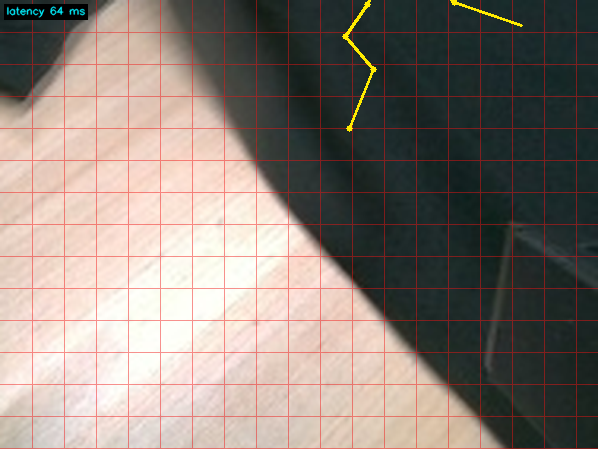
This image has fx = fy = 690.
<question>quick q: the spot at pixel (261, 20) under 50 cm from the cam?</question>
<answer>yes</answer>
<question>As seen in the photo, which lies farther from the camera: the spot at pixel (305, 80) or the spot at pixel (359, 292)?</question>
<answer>spot at pixel (305, 80)</answer>
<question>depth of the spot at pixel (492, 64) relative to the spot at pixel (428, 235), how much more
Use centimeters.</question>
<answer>4.1</answer>
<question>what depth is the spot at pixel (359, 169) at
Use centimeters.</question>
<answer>17.5</answer>
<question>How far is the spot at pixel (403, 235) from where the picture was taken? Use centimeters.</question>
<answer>16.7</answer>
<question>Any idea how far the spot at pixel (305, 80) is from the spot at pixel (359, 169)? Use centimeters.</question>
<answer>3.1</answer>
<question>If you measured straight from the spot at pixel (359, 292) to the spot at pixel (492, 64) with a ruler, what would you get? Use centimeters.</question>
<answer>8.9</answer>
